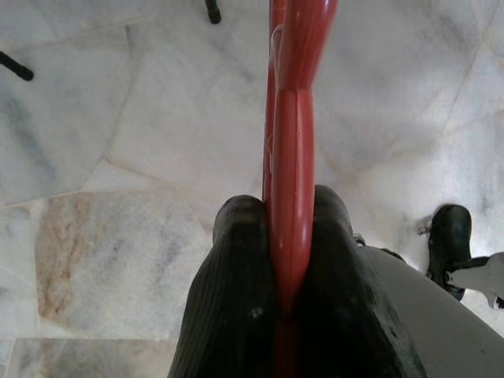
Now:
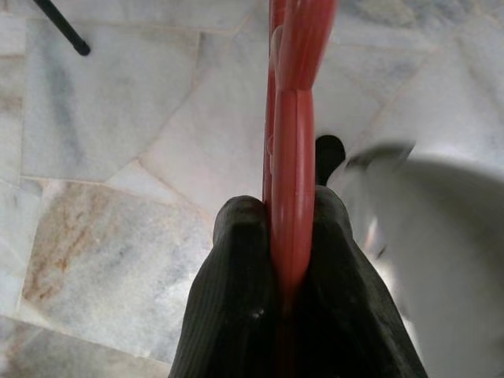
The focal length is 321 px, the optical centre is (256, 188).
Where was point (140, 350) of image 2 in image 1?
[160, 334]
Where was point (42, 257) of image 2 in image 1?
[47, 273]
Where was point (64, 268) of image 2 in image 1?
[69, 278]
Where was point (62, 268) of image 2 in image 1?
[67, 279]
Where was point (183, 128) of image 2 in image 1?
[136, 117]
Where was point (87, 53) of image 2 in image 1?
[31, 78]
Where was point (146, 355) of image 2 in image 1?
[166, 337]
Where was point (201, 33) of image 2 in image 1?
[126, 26]
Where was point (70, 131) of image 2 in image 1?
[38, 151]
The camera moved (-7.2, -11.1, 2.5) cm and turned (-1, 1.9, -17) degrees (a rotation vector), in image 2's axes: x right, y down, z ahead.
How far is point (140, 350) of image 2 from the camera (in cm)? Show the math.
Match in image 1: (160, 334)
Lens distortion: small
Corrected for the turn = (160, 334) rotated by (1, -1.9, 17) degrees = (111, 293)
Disparity in y = 293 - 350 = -57 px
Pixels from centre = 293 - 188 = 105 px
Depth = (focal length × move down - pixels from centre × move ahead) / disparity = (321 × (-11.1) - 105 × 2.5) / (-57) = (-3563.1 - 262.5) / (-57) = -3825.6 / (-57) = 67.1 cm
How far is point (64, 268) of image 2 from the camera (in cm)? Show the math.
Match in image 1: (69, 278)
Lens distortion: small
Corrected for the turn = (69, 278) rotated by (1, -1.9, 17) degrees = (37, 213)
Disparity in y = 213 - 268 = -55 px
Pixels from centre = 213 - 188 = 25 px
Depth = (focal length × move down - pixels from centre × move ahead) / disparity = (321 × (-11.1) - 25 × 2.5) / (-55) = (-3563.1 - 62.5) / (-55) = -3625.6 / (-55) = 65.9 cm
